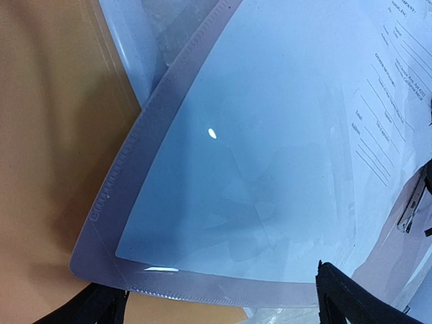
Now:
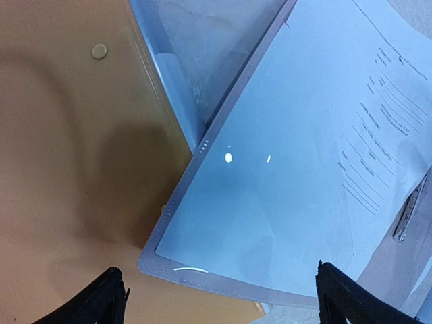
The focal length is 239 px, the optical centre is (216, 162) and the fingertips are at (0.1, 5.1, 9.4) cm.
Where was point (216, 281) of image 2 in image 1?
[186, 283]
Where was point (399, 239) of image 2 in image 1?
[403, 228]
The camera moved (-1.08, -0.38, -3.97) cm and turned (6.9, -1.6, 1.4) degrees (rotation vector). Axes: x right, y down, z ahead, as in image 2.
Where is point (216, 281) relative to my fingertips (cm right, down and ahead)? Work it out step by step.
In image 1: (186, 283)
Lens distortion: large, but it has little effect on this depth
With the camera's turn undone = (186, 283) rotated by (-6.9, 1.6, -1.4) degrees = (194, 322)
Shift in y = 322 - 281 = 41 px
Pixels from centre = 322 - 162 = 160 px
Depth = (focal length * move down - pixels from centre * move ahead) / shift = (239 * (-0.38) - 160 * (-3.97)) / 41 = (-90.82 - (-635.2)) / 41 = 544.38 / 41 = 13.3 cm
Right of the camera ≈ 0.0 cm
Down from the camera ≈ 7.2 cm
From the fingertips = (right, down, depth) - fingertips = (0.0, 7.2, 13.3) - (0.1, 5.1, 9.4) = (-0.1, 2.1, 3.9) cm
Would the fingertips close on that exact spot? no
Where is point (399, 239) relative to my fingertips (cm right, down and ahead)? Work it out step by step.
In image 1: (403, 228)
Lens distortion: large, but it has little effect on this depth
With the camera's turn undone = (403, 228) rotated by (-6.9, 1.6, -1.4) degrees = (424, 257)
Shift in x = 424 - 399 = 25 px
Pixels from centre = 424 - 216 = 208 px
Depth = (focal length * move right - pixels from centre * move ahead) / shift = (239 * (-1.08) - 208 * (-3.97)) / 25 = (-258.12 - (-825.76)) / 25 = 567.64 / 25 = 22.7 cm
Right of the camera ≈ 22.9 cm
Down from the camera ≈ 9.6 cm
From the fingertips = (right, down, depth) - fingertips = (22.9, 9.6, 22.7) - (0.1, 5.1, 9.4) = (22.8, 4.5, 13.3) cm
Would the fingertips close on that exact spot? no
